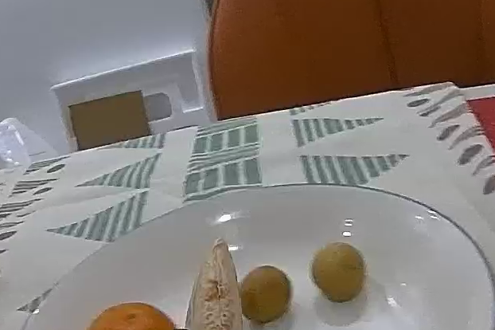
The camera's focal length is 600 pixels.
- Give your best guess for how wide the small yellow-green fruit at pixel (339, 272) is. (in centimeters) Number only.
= 2.6
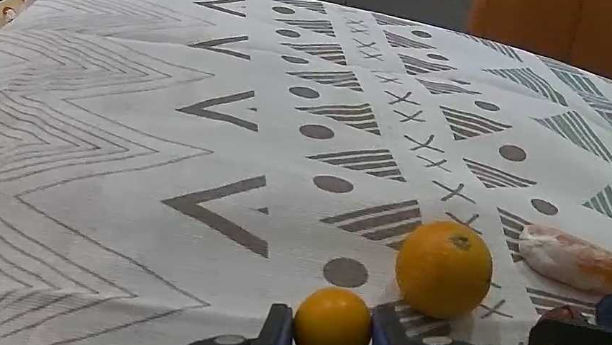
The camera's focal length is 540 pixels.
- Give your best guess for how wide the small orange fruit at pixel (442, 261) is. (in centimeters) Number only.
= 3.8
